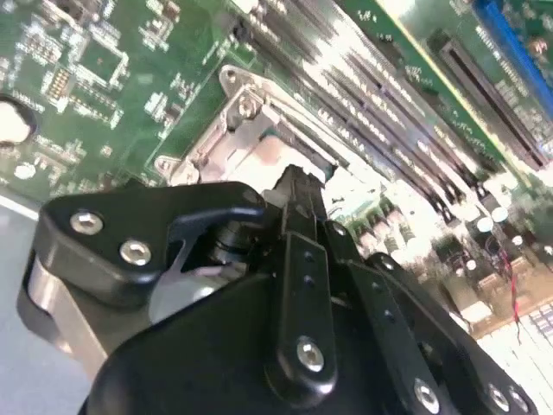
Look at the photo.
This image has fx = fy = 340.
- How much distance separates the camera from point (265, 281)?
- About 8.5 centimeters.
- Can you tell how far point (258, 149) is from the camera?
- About 16.1 centimeters.
- Can you tell how far point (297, 60) is from the camera?
- About 14.3 centimeters.
- distance camera point (403, 395)
- About 6.2 centimeters.
- Estimate the true distance between point (403, 395) and point (111, 51).
- About 15.5 centimeters.
- Taking depth into account, what's the distance between point (258, 149) and point (404, 65)?
- About 7.1 centimeters.
